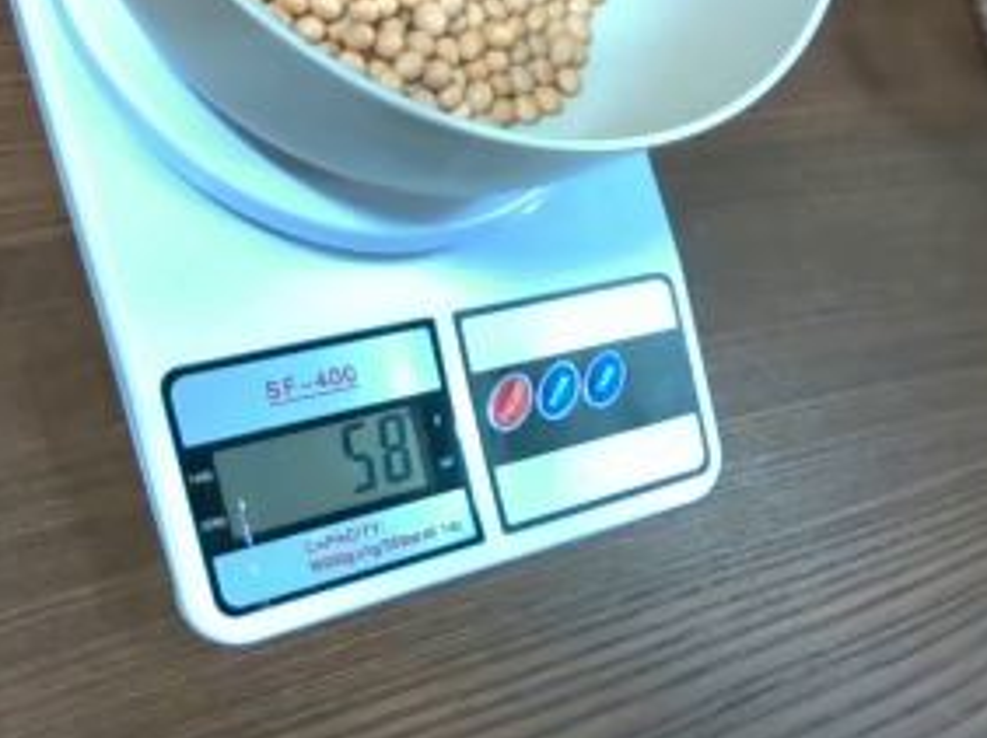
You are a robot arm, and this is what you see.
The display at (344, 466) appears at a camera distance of 10.3 in.
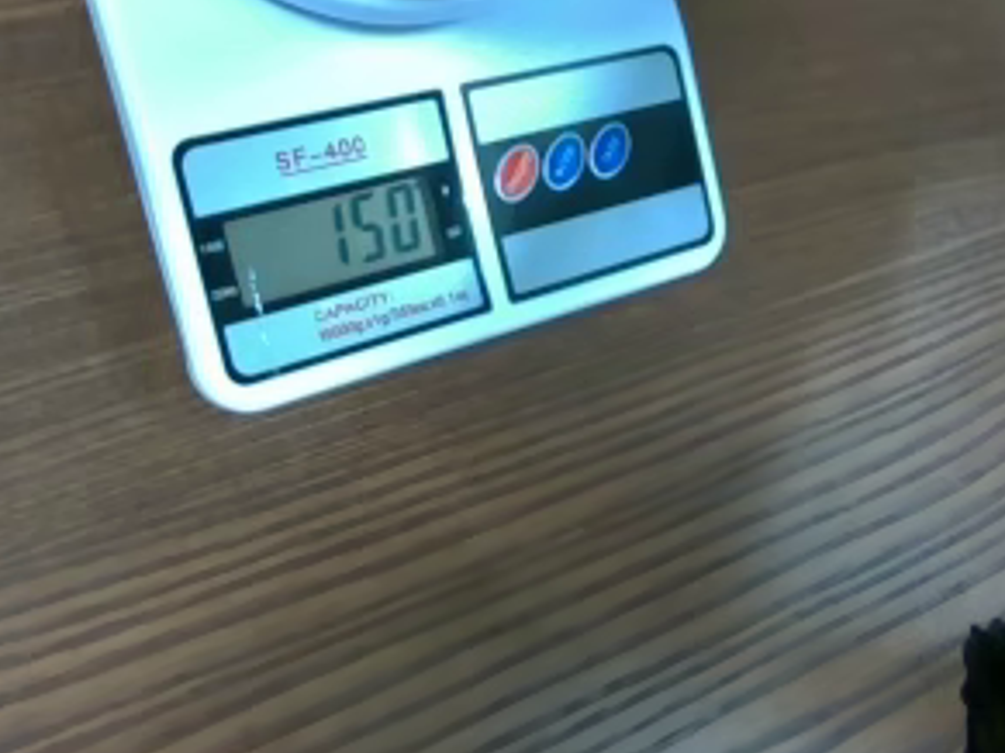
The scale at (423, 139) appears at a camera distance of 10.6 in.
